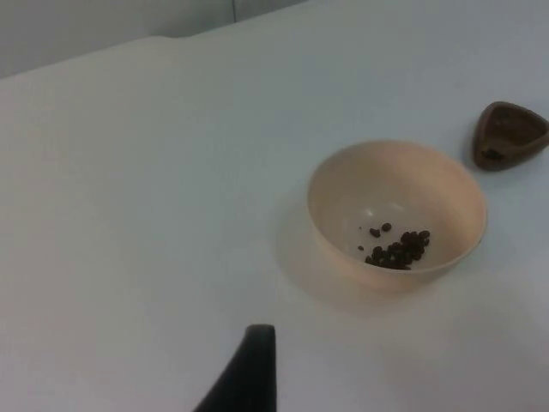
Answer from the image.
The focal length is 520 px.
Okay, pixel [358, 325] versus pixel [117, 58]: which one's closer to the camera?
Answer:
pixel [358, 325]
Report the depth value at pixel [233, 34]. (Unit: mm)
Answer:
725
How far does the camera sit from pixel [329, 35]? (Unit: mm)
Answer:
718
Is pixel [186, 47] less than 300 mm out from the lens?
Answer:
no
